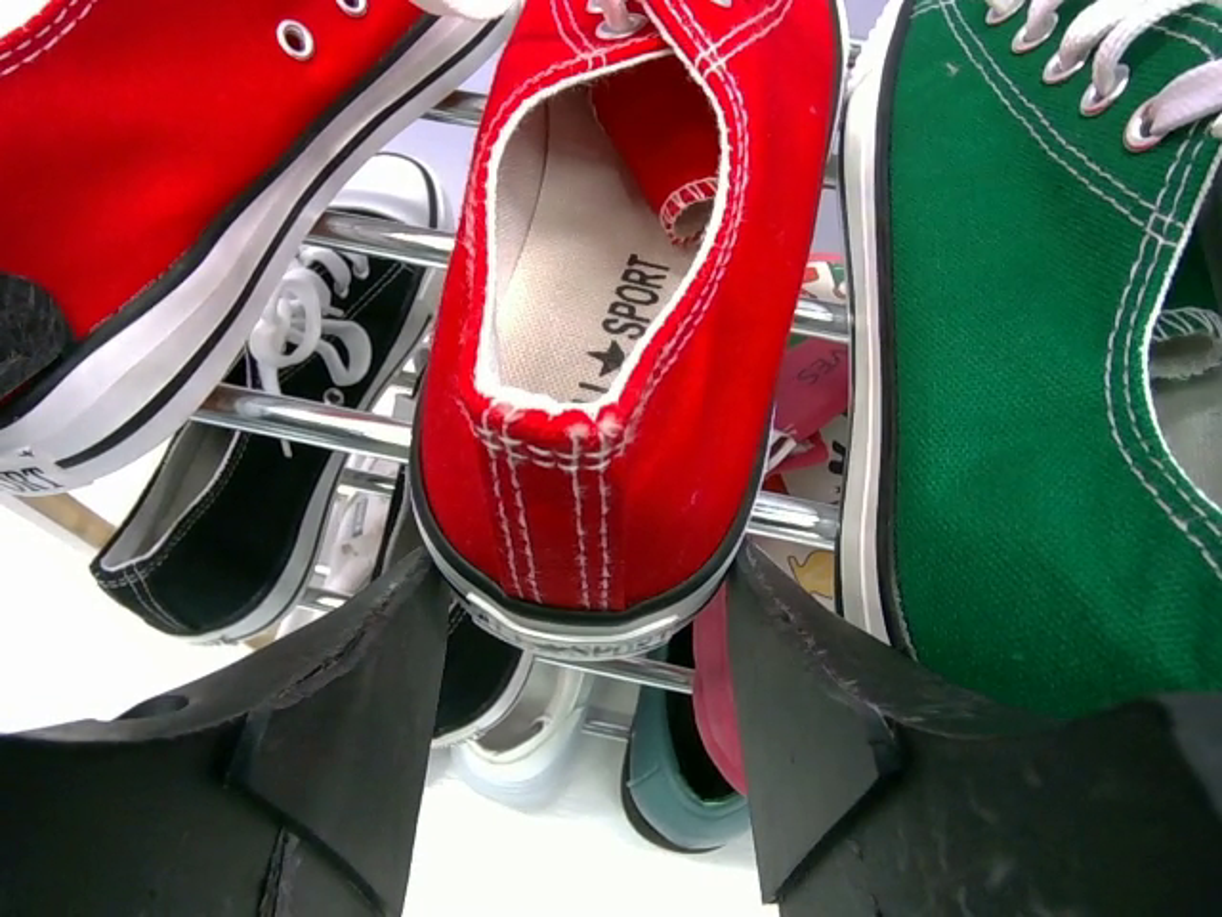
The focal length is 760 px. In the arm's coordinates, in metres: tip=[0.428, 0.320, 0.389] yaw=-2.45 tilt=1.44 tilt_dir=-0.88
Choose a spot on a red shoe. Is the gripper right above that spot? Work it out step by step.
Red shoe: at (625, 277)
Spot straight below the gripper: (596, 818)
Gap right in the picture ≈ 0.007 m
Gap up in the picture ≈ 0.028 m
Picture right, in the arm's axes = (cos(yaw), sin(yaw)) = (cos(-2.45), sin(-2.45)) = (-0.770, -0.638)
Picture up, in the arm's axes = (-sin(yaw), cos(yaw)) = (0.638, -0.770)
Move = gap right × picture right + gap up × picture up = 0.007 × (-0.770, -0.638) + 0.028 × (0.638, -0.770) = (0.012, -0.026) m
Goal = tip + move = (0.428, 0.320) + (0.012, -0.026) = (0.440, 0.294) m
Length of the move = √(0.012² + (-0.026)²) = 0.029 m
Lined up (within 0.02 m)? 0.029 ≥ 0.02, so no
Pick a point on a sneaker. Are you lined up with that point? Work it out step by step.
Sneaker: at (1033, 530)
Spot straight below the gripper: (596, 818)
Gap right in the picture ≈ 0.065 m
Gap up in the picture ≈ -0.014 m, after correcting for the viewing angle (in raw pixels, the point is above the landing spot)
Picture right, in the arm's axes = (cos(yaw), sin(yaw)) = (cos(-2.45), sin(-2.45)) = (-0.770, -0.638)
Picture up, in the arm's axes = (-sin(yaw), cos(yaw)) = (0.638, -0.770)
Move = gap right × picture right + gap up × picture up = 0.065 × (-0.770, -0.638) + (-0.014) × (0.638, -0.770) = (-0.059, -0.031) m
Goal = tip + move = (0.428, 0.320) + (-0.059, -0.031) = (0.369, 0.289) m
Length of the move = √((-0.059)² + (-0.031)²) = 0.067 m
Lined up (within 0.02 m)? 0.067 ≥ 0.02, so no
